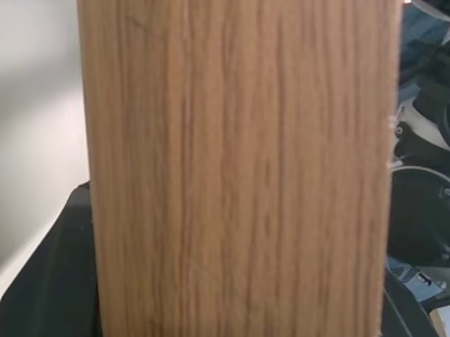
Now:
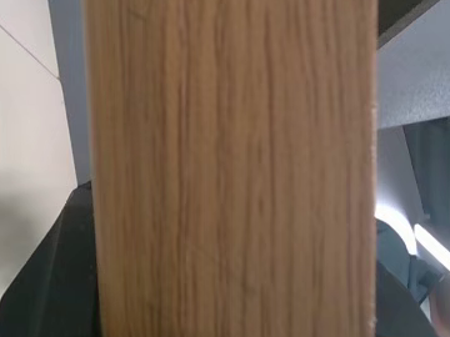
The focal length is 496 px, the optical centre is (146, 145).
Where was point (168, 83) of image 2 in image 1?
moved
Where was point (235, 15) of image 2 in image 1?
moved
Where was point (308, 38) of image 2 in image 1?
moved
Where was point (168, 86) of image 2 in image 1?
moved
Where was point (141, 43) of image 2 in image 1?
moved
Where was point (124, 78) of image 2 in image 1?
moved
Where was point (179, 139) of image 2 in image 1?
moved
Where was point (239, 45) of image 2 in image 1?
moved
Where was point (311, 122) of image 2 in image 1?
moved
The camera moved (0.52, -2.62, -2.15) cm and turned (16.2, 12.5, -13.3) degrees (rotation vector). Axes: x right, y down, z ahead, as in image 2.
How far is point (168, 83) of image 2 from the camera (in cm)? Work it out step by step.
Match in image 1: it moved, so can't triangulate
Depth by eye ≈ 5.3 cm
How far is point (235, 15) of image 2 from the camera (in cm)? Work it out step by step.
Match in image 1: it moved, so can't triangulate
Depth by eye ≈ 5.2 cm
